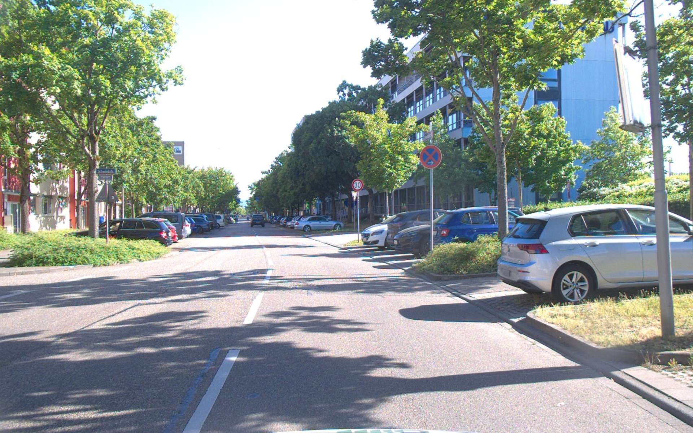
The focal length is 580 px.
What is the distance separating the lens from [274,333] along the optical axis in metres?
7.47

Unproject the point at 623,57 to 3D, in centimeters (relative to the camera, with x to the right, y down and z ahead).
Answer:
(282, -154, 605)

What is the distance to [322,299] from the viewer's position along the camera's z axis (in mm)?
10429

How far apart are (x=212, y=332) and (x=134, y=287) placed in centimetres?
589

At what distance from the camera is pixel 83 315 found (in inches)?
362

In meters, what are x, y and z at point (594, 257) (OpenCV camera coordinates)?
(3.72, 0.65, 8.94)

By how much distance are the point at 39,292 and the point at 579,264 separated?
10924mm

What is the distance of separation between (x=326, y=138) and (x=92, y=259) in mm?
30486

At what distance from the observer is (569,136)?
47906mm

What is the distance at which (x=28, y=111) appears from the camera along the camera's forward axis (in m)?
19.6

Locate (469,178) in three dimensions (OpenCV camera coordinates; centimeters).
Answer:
(938, -264, 4651)

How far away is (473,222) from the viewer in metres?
16.9

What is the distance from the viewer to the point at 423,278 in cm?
1375

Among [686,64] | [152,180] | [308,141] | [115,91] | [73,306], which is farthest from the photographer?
[152,180]

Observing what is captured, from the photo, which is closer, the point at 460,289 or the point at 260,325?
the point at 260,325

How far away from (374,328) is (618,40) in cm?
441

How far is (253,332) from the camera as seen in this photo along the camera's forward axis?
24.7 feet

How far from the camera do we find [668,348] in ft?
19.6

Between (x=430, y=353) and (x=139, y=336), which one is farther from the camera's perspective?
(x=139, y=336)

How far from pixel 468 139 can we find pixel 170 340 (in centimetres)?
4165

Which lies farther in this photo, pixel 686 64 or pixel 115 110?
pixel 115 110

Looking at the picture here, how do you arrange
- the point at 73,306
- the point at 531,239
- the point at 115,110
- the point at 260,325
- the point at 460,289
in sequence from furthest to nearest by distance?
the point at 115,110 → the point at 460,289 → the point at 73,306 → the point at 531,239 → the point at 260,325

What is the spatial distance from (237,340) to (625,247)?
6023 mm
